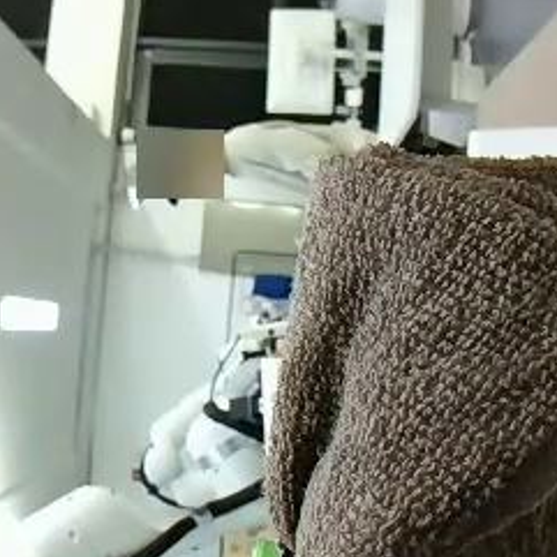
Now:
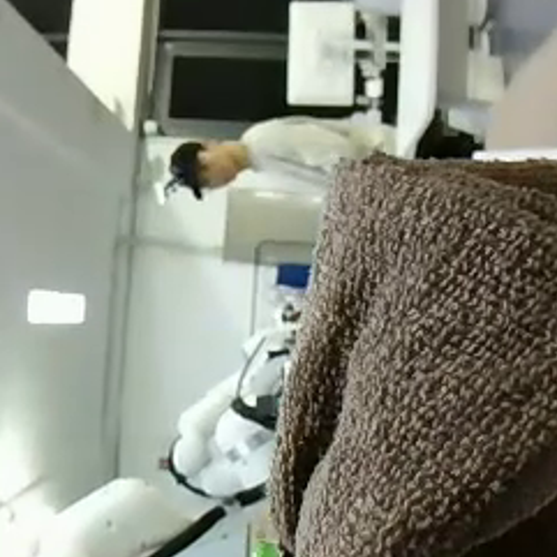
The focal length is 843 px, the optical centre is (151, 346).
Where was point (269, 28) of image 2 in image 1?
[248, 38]
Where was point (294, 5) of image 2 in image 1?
[275, 13]
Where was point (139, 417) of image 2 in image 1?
[112, 426]
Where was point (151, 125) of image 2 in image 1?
[128, 133]
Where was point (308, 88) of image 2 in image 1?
[288, 97]
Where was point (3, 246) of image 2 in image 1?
out of view
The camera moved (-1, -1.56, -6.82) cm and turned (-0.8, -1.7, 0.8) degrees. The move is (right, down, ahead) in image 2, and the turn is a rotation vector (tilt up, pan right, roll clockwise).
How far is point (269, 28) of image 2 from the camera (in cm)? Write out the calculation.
In image 1: (248, 38)
Lens distortion: too large to triangulate
Depth by eye ≈ 565.0 cm
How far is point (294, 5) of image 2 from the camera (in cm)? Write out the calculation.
In image 1: (275, 13)
Lens distortion: too large to triangulate
Depth by eye ≈ 501.7 cm
